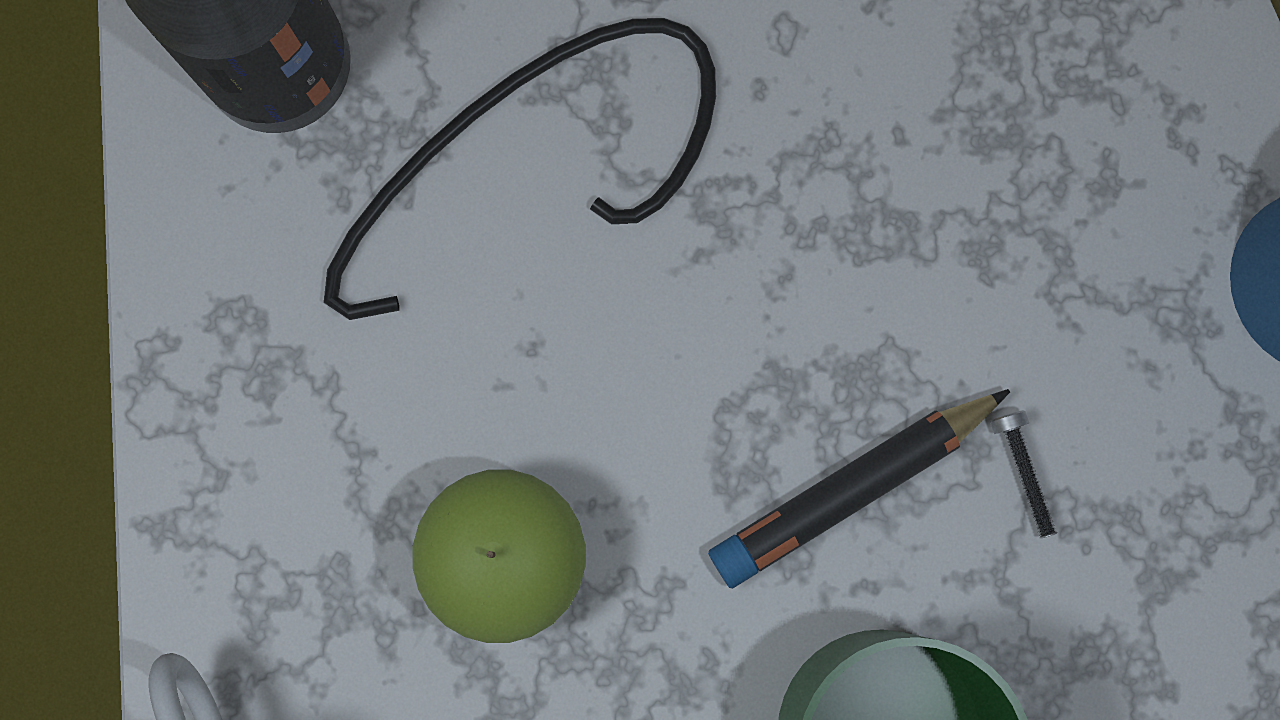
A string stretched from the bolt at 1025,468 to the marker at 848,490 would measure 7.6 cm.
From the lens, the marker at 848,490 is about 63.3 cm away.
The depth of the bolt at 1025,468 is 64.3 cm.
Straight-line distance, the spot at pixel 447,579 to the spot at pixel 487,620: 2.2 cm.
The depth at the spot at pixel 147,20 is 55.8 cm.
Of the spot at pixel 658,64 and the spot at pixel 447,579, the one with the larger depth is the spot at pixel 658,64.
The distance from the camera to the spot at pixel 806,641 is 64.3 cm.
The spot at pixel 226,115 lies at roughly 67.2 cm from the camera.
